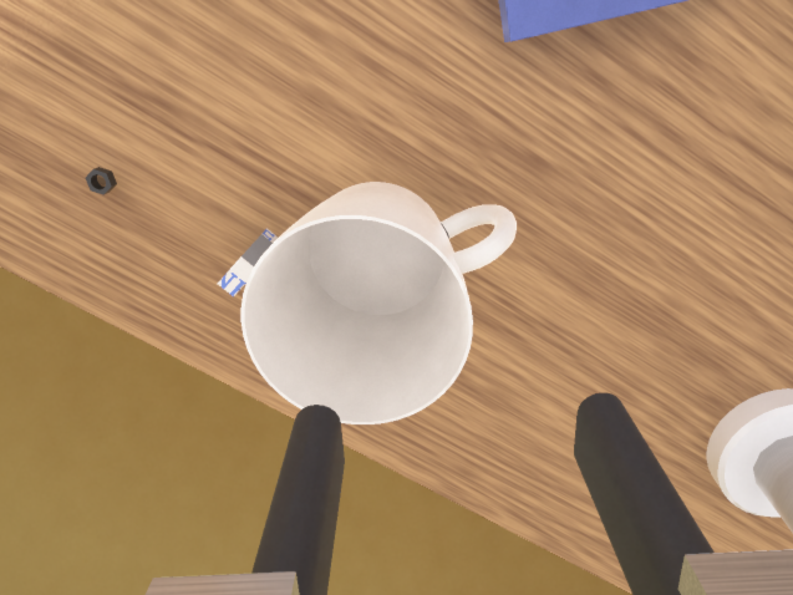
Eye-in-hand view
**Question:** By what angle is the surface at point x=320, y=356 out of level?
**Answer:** around 85 deg

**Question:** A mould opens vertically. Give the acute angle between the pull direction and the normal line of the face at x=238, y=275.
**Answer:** around 0 deg

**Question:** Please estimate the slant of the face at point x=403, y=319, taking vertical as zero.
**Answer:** around 7 deg

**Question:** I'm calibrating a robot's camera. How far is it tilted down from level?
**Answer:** around 67 deg

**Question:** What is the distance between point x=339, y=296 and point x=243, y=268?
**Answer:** around 0.070 meters

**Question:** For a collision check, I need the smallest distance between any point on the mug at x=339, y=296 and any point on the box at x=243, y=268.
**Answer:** around 0.011 meters

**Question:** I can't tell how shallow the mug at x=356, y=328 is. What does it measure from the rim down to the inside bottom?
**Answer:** around 0.099 meters

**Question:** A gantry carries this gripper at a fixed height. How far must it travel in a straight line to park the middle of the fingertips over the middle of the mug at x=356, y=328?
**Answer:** around 0.046 meters

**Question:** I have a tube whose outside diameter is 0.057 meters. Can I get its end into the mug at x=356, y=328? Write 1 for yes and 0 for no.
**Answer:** 1

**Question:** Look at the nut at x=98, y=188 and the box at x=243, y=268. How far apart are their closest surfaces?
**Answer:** around 0.080 meters

